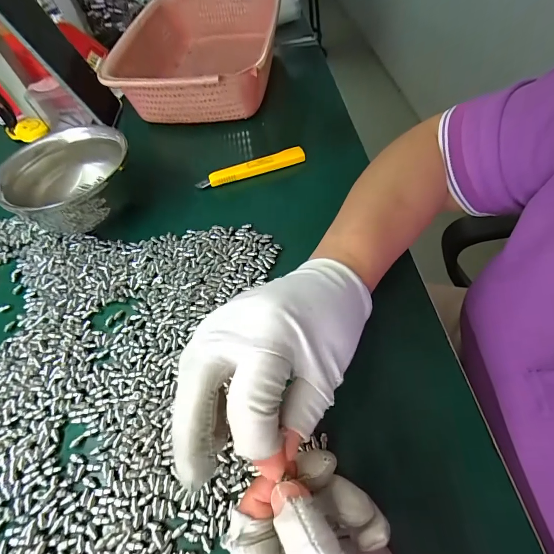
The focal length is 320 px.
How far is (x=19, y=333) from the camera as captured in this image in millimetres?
290

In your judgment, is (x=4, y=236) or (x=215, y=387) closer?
(x=215, y=387)

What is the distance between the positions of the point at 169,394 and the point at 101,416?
0.050 metres

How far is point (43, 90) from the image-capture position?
1.484ft

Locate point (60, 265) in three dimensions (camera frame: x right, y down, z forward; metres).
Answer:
(-0.211, -0.011, 0.324)

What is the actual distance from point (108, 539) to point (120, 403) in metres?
0.080

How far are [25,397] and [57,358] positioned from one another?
0.109 ft

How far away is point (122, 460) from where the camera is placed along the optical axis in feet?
0.720

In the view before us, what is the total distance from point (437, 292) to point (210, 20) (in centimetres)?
59.4

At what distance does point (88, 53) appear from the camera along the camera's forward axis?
21.05 inches

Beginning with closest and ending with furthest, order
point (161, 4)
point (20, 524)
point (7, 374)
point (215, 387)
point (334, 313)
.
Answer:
point (215, 387)
point (334, 313)
point (20, 524)
point (7, 374)
point (161, 4)

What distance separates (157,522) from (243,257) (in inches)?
8.04

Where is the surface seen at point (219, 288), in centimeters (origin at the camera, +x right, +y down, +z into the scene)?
(-5.2, 1.0, 29.0)

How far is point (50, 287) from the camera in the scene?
312 mm

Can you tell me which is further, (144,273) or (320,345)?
(144,273)

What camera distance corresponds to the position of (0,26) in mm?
370

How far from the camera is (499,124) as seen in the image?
0.809 ft

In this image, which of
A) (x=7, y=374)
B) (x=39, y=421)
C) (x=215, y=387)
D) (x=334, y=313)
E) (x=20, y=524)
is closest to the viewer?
(x=215, y=387)

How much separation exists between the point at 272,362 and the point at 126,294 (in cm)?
20.7

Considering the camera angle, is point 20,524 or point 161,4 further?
point 161,4

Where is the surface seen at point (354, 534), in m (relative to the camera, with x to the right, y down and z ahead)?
(0.036, 0.118, 0.144)

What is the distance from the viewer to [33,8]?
1.264 ft

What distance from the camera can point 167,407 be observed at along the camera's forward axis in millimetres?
235
